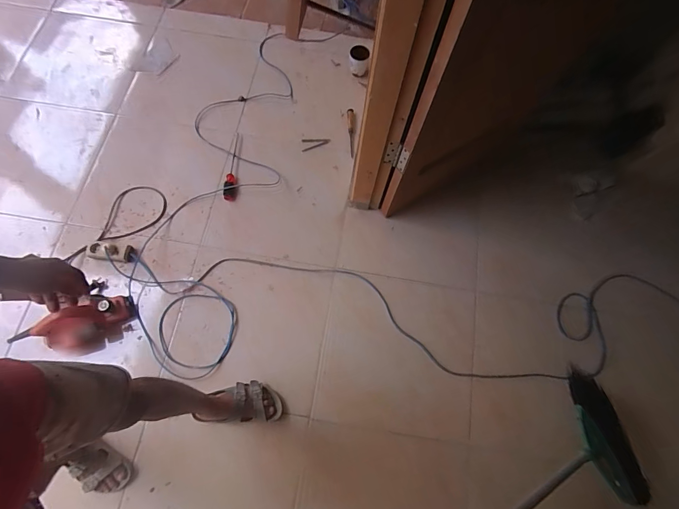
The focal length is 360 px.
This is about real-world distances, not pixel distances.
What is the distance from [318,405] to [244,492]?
310mm

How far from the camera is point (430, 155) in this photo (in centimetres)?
107.9

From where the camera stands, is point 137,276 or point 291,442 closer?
point 291,442

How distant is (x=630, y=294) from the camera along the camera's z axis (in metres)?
1.199

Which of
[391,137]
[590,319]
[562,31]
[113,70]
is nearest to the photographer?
[562,31]

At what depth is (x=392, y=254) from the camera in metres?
1.225

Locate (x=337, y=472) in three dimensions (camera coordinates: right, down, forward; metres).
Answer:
(-0.005, 0.629, 1.025)

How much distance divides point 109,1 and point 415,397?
1.938 m

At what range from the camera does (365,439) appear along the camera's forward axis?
1049mm

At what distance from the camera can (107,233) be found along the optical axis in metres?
1.214

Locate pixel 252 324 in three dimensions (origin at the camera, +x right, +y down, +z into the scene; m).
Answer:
(-0.286, 0.229, 1.163)

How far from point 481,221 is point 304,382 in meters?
0.804

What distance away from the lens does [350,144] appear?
52.71 inches

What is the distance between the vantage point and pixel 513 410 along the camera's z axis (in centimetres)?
106.9

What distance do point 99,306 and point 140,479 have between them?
50.2 centimetres

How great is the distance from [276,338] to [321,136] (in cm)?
77.2

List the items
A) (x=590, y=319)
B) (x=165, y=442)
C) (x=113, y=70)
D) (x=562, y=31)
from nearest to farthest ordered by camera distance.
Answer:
(x=562, y=31) → (x=165, y=442) → (x=590, y=319) → (x=113, y=70)

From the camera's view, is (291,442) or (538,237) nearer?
(291,442)

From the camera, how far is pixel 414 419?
1.061 metres

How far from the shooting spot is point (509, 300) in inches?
46.14

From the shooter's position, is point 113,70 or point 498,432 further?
point 113,70

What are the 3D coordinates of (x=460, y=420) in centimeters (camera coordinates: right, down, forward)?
(35.6, 48.8, 104.5)

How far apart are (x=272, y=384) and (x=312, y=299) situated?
0.293m
